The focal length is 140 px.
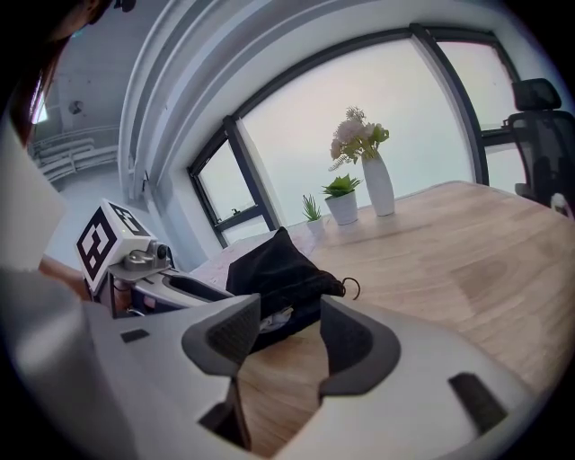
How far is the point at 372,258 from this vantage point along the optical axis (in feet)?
0.764

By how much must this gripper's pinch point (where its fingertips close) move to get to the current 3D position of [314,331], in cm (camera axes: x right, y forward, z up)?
(3.7, 4.2, -7.8)

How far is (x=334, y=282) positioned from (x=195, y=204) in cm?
189.3

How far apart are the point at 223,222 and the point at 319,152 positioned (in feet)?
4.372

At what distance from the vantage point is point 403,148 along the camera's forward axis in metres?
0.647

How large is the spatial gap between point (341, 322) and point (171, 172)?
2073 millimetres

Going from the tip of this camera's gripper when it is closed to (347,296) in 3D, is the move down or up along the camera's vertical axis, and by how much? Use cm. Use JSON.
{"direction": "down", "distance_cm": 4.6}

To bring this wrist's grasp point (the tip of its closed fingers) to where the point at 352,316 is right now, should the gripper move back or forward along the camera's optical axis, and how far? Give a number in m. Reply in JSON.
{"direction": "back", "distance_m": 0.044}

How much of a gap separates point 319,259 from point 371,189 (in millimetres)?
270

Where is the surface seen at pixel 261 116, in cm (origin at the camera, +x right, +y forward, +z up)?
(-24.0, 93.4, 95.3)

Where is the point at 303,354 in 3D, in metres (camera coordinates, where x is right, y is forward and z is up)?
(0.015, 0.124, -0.145)

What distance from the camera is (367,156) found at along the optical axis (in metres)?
0.335

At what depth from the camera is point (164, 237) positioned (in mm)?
1642

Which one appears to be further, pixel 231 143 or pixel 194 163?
pixel 194 163

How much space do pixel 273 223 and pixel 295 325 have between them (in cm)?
107.3

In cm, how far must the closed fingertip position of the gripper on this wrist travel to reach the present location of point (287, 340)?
10.3

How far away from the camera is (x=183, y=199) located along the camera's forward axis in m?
1.397

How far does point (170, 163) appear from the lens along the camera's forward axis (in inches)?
46.18

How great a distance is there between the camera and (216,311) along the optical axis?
0.061m

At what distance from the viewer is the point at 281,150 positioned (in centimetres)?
100.5

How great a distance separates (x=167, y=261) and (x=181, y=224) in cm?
190.2

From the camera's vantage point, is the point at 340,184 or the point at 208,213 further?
the point at 208,213

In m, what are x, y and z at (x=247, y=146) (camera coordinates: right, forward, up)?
(-0.383, 1.072, 0.738)

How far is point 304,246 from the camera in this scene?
419 millimetres

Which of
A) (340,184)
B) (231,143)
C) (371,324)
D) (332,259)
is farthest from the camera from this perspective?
(231,143)

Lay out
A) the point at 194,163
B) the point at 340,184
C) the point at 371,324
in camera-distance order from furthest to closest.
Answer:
the point at 194,163 > the point at 340,184 > the point at 371,324

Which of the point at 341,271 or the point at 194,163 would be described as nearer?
the point at 341,271
